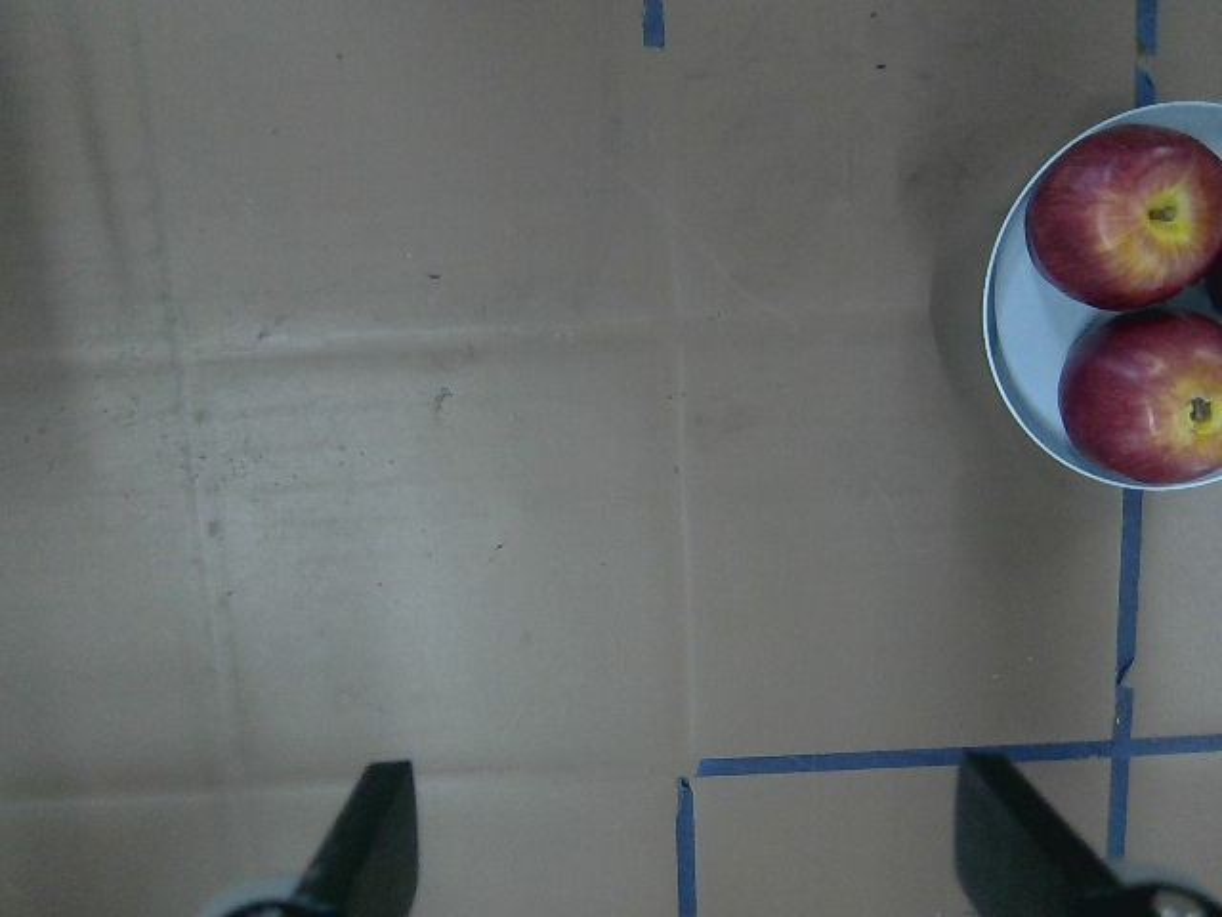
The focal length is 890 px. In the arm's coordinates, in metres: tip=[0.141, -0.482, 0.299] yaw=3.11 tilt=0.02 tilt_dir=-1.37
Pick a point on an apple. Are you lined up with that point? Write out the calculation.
Apple: at (1127, 209)
Spot straight below the gripper: (645, 521)
Offset right in the picture: about 0.201 m
Offset up in the picture: about 0.139 m
Picture right, in the arm's axes = (cos(yaw), sin(yaw)) = (cos(3.11), sin(3.11)) = (-1.000, 0.032)
Picture up, in the arm's axes = (-sin(yaw), cos(yaw)) = (-0.032, -1.000)
Move = offset right * picture right + offset up * picture up = 0.201 * (-1.000, 0.032) + 0.139 * (-0.032, -1.000) = (-0.205, -0.133) m
New position = tip + move = (0.141, -0.482) + (-0.205, -0.133) = (-0.064, -0.615) m
Distance to move = sqrt((-0.205)^2 + (-0.133)^2) = 0.244 m
Lined up (within 0.02 m)? 0.244 >= 0.02, so no
